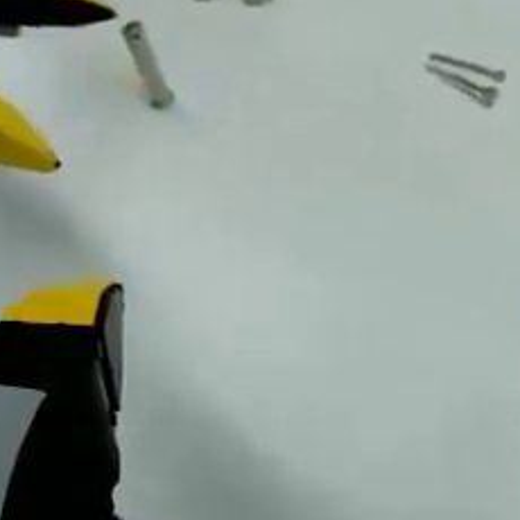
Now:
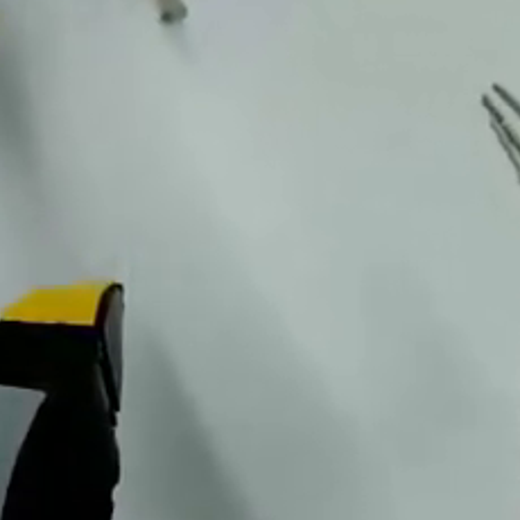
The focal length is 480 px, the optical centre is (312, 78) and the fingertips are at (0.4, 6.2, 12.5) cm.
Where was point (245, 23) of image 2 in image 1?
[222, 87]
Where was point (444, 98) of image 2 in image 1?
[396, 80]
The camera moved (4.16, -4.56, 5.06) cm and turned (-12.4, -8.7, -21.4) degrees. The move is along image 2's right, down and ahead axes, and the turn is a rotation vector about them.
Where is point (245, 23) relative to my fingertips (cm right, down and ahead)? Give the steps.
Same point in image 1: (222, 87)
Lens distortion: small
With the camera's turn undone = (222, 87) rotated by (12.4, 8.7, 21.4) degrees = (316, -36)
Shift in x = 316 - 245 = 71 px
Pixels from centre = 316 - 312 = 4 px
Depth = (focal length · move right - pixels from centre · move ahead) / shift = (480 · 4.16 - 4 · 5.06) / 71 = (1996.8 - 20.24) / 71 = 1976.56 / 71 = 27.8 cm
Right of the camera = (x - centre x) · depth / focal length = (245 - 312) · 27.8 / 480 = -3.9 cm
Down from the camera = (y - centre y) · depth / focal length = (23 - 78) · 27.8 / 480 = -3.2 cm
From the fingertips = (right, down, depth) - fingertips = (-3.9, -3.2, 27.8) - (0.4, 6.2, 12.5) = (-4.3, -9.4, 15.3) cm
Is that point where the fingertips would close? no
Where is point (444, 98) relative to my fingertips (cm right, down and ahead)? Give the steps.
Same point in image 1: (396, 80)
Lens distortion: small
With the camera's turn undone = (396, 80) rotated by (12.4, 8.7, 21.4) degrees = (487, 22)
Shift in y = 22 - 98 = -76 px
Pixels from centre = 22 - 78 = -56 px
Depth = (focal length · move down - pixels from centre · move ahead) / shift = (480 · (-4.56) - (-56) · 5.06) / (-76) = (-2188.8 - (-283.36)) / (-76) = -1905.44 / (-76) = 25.1 cm
Right of the camera ≈ 7.1 cm
Down from the camera ≈ 1.1 cm
From the fingertips = (right, down, depth) - fingertips = (7.1, 1.1, 25.1) - (0.4, 6.2, 12.5) = (6.7, -5.1, 12.6) cm
Is that point where the fingertips would close? no
